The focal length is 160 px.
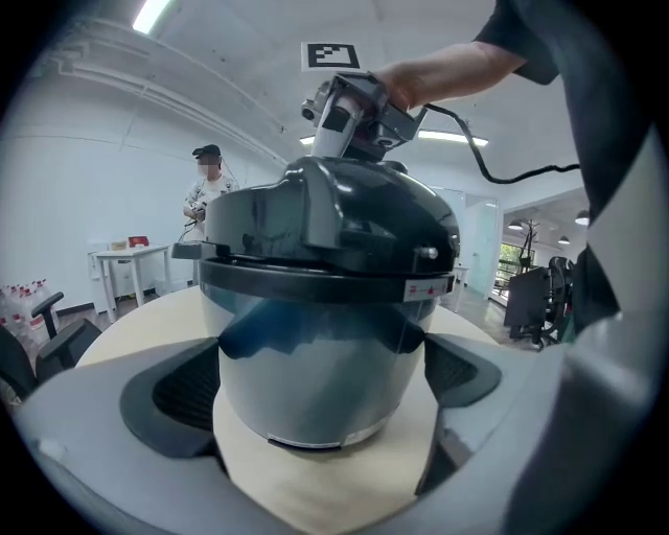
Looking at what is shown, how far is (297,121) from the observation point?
285.4cm

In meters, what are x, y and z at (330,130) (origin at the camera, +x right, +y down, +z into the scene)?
(0.000, -0.124, 0.117)

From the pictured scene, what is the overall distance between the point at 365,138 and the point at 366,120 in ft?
0.082

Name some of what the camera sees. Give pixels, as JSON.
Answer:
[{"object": "lid", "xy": [346, 210]}]

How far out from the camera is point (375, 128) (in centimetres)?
14.2

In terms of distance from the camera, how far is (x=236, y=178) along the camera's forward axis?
2838 millimetres

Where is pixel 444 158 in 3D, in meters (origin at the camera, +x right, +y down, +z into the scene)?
(2.761, -2.623, 2.890)

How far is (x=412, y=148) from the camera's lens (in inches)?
122.43

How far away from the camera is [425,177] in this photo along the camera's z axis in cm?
318.0

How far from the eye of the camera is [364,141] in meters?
0.167

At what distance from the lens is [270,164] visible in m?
3.675

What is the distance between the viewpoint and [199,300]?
41.5 centimetres

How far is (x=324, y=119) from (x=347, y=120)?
0.069ft
